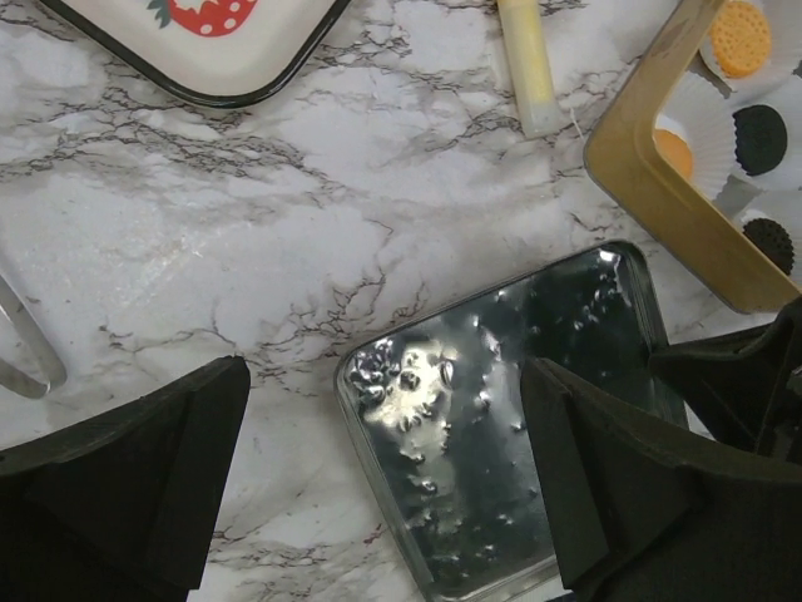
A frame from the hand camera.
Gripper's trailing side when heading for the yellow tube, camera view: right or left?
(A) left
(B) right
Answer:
A
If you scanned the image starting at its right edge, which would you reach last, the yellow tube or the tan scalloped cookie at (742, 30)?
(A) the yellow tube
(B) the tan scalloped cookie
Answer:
A
